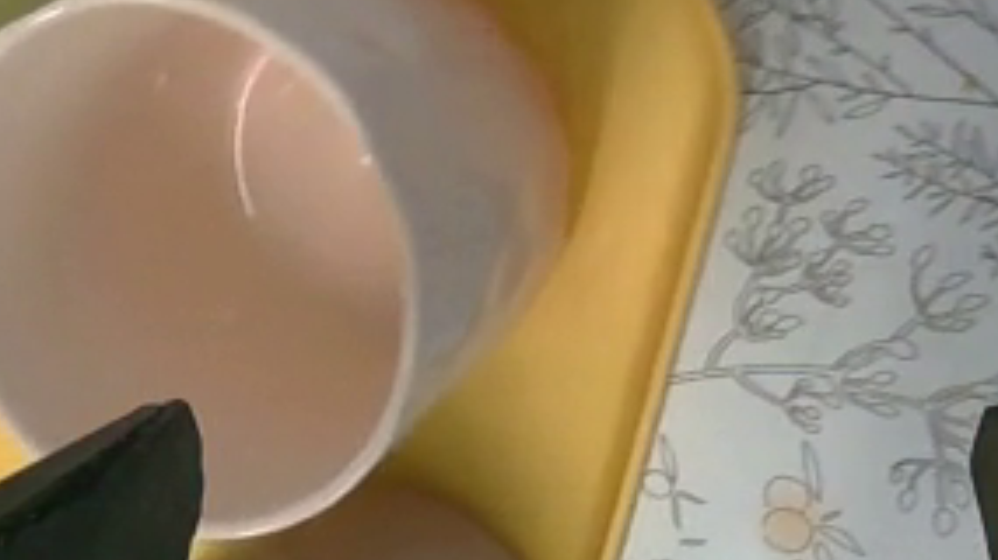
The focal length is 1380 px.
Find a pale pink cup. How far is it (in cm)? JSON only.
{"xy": [257, 194], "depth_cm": 28.7}
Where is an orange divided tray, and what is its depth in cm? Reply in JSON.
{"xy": [537, 439], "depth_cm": 29.7}
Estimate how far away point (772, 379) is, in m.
0.283
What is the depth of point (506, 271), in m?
0.236
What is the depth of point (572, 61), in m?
0.274
